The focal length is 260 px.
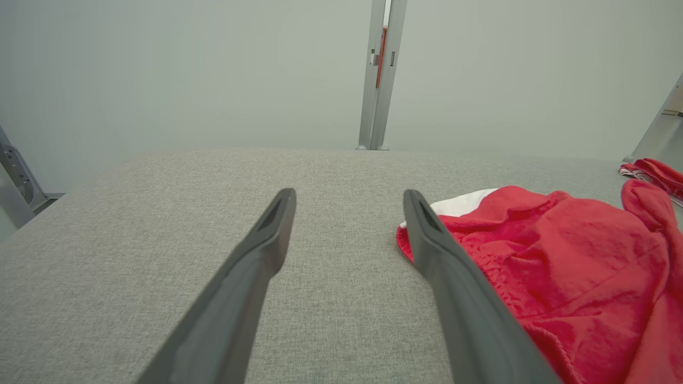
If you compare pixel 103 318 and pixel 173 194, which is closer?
pixel 103 318

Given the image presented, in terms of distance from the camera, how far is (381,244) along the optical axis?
25.3 cm

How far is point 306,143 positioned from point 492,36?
0.561 metres

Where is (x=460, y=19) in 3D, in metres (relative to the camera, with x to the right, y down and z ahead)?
(0.288, -0.398, 0.626)

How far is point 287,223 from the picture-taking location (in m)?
0.092

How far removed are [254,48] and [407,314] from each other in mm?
654

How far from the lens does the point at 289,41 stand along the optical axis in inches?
24.43

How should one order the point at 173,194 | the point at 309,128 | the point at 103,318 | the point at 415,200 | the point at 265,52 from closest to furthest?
the point at 415,200 → the point at 103,318 → the point at 173,194 → the point at 265,52 → the point at 309,128

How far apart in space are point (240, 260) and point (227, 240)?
0.197 meters

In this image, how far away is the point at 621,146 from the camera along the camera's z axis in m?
0.870

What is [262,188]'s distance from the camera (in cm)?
32.4

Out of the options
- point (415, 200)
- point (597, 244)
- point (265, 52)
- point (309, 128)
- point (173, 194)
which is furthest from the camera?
point (309, 128)

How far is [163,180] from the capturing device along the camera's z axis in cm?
33.5

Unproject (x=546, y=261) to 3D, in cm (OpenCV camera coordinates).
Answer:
(16.3, 6.3, 20.4)

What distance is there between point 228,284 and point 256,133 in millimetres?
718

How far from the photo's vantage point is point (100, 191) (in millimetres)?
318

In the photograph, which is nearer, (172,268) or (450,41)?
(172,268)

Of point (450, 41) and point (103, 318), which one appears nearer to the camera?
point (103, 318)

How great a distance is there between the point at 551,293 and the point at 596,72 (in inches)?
34.68

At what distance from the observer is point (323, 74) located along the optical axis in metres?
0.668

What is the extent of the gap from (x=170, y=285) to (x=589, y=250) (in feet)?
1.132

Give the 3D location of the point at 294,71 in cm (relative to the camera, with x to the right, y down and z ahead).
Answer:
(-11.8, -28.1, 65.7)

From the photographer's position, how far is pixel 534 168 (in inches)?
17.04
